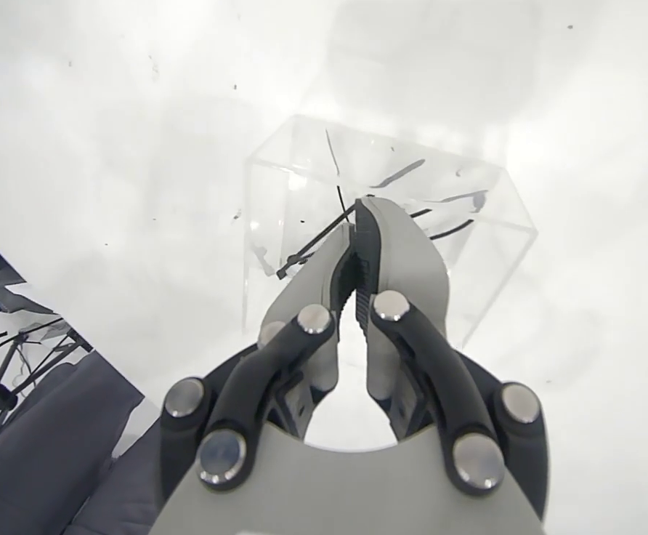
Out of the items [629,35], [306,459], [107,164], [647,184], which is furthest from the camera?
[107,164]

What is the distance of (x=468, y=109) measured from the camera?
0.116 metres

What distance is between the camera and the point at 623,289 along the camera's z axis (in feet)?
0.497

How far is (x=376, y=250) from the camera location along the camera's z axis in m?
0.099

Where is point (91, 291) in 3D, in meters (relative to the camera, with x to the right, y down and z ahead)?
(-0.159, 0.017, 0.247)

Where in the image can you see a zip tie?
(310, 247)

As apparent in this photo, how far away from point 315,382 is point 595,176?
12.6 cm

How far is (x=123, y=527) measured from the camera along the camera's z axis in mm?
640

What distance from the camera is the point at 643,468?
9.66 inches

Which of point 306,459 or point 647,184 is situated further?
point 647,184

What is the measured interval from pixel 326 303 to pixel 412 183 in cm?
7.3

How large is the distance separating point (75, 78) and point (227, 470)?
0.168m

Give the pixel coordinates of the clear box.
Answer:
[493, 267]

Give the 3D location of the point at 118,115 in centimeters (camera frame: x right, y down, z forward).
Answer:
(-9.1, -6.7, 14.9)

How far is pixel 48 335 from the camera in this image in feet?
5.634

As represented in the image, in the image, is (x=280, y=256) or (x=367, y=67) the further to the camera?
(x=280, y=256)

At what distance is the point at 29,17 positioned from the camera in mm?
127

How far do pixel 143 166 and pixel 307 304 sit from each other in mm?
123

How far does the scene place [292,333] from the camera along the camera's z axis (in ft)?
0.275
